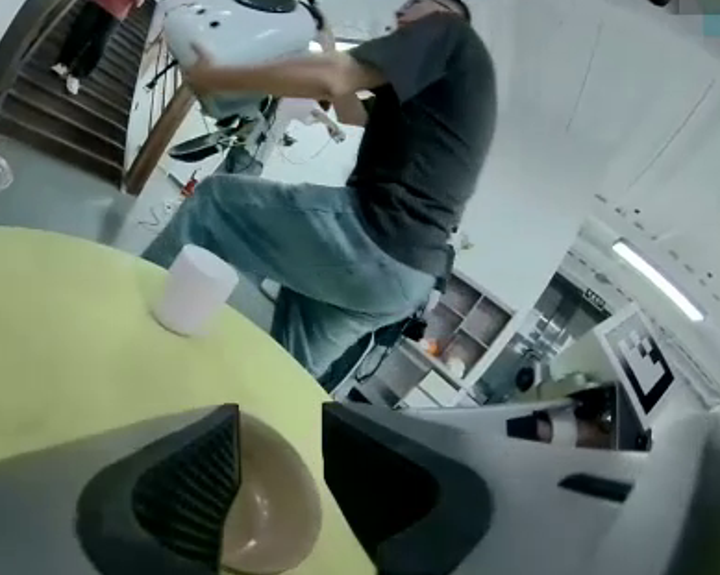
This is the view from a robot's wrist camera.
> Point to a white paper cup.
column 195, row 293
